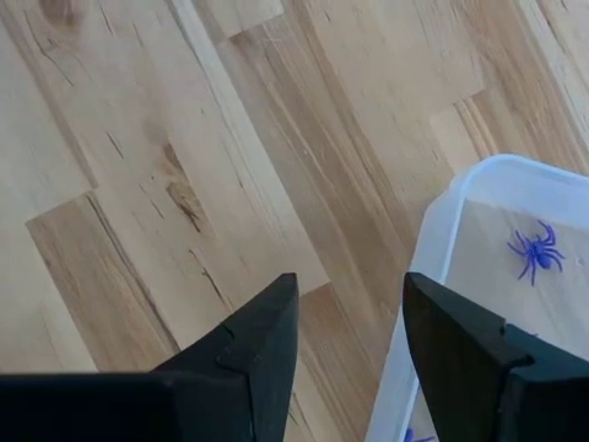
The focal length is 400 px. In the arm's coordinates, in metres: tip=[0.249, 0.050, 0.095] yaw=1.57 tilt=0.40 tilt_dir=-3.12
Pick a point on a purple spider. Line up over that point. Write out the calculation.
Purple spider: pixel (539, 252)
Going straight down, the gripper lands at: (340, 262)
Offset right in the image ≈ 0.110 m
Offset up in the image ≈ 0.006 m
Image right, in the arm's axes = (cos(yaw), sin(yaw)) = (cos(1.57), sin(1.57)) = (0.001, 1.000)
Image up, in the arm's axes = (-sin(yaw), cos(yaw)) = (-1.000, 0.001)
Move = offset right × image right + offset up × image up = 0.110 × (0.001, 1.000) + 0.006 × (-1.000, 0.001) = (-0.006, 0.110) m
New position = tip + move = (0.249, 0.050) + (-0.006, 0.110) = (0.243, 0.160) m
Distance to move = √((-0.006)² + 0.110²) = 0.110 m
Lined up to begin with (within 0.02 m)? 0.110 ≥ 0.02, so no
